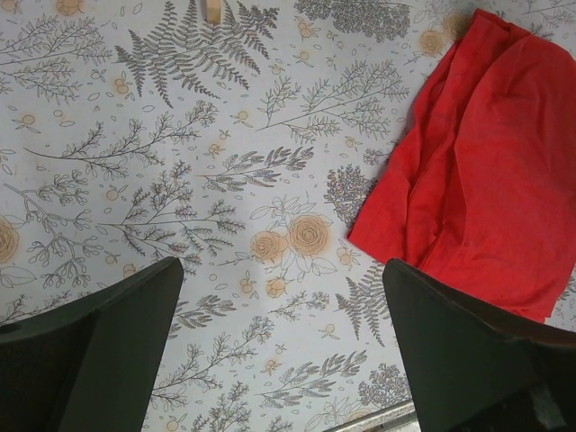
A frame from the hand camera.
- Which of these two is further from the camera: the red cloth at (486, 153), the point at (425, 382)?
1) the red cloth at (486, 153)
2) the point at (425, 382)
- 1) the red cloth at (486, 153)
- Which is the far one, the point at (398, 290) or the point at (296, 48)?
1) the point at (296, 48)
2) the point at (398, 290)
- 1) the point at (296, 48)
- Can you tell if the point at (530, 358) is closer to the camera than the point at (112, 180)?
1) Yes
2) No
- 1) Yes
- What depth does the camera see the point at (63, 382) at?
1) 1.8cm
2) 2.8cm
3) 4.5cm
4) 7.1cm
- 4) 7.1cm
